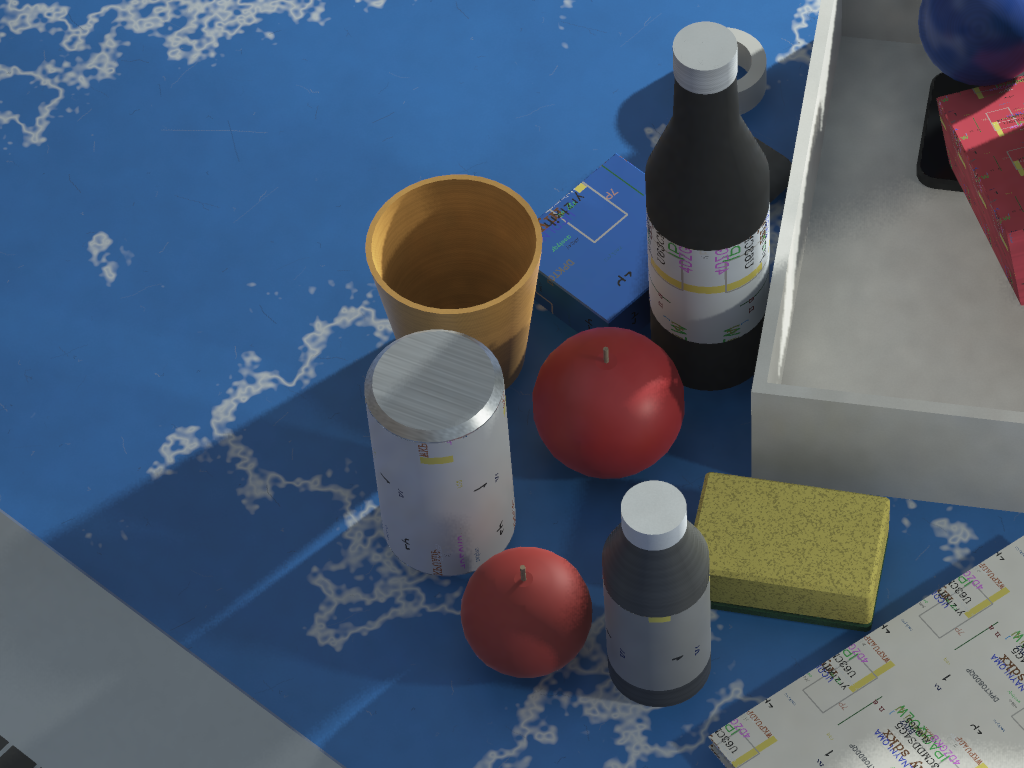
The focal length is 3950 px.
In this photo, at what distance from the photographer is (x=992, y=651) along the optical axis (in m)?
1.891

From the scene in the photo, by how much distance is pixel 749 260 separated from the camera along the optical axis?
1.927 metres

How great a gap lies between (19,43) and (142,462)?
0.967 feet

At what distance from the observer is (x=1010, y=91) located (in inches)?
80.09

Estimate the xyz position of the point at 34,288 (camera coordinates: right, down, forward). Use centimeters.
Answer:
(-24.9, -5.0, 206.3)

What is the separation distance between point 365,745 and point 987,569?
31.3cm

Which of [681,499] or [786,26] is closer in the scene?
[681,499]

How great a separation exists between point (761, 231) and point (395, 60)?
12.07 inches

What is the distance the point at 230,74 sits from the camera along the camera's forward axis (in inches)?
84.38

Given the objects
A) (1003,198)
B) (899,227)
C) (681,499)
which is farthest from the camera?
(899,227)

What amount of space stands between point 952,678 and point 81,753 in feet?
1.365

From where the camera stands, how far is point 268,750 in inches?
73.88

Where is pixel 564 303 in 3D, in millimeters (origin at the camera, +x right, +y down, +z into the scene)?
(27, -41, 2017)

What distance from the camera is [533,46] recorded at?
214.4 cm

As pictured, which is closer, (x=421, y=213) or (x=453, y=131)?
(x=421, y=213)

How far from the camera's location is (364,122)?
211.9 centimetres

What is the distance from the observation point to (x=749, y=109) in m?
2.109
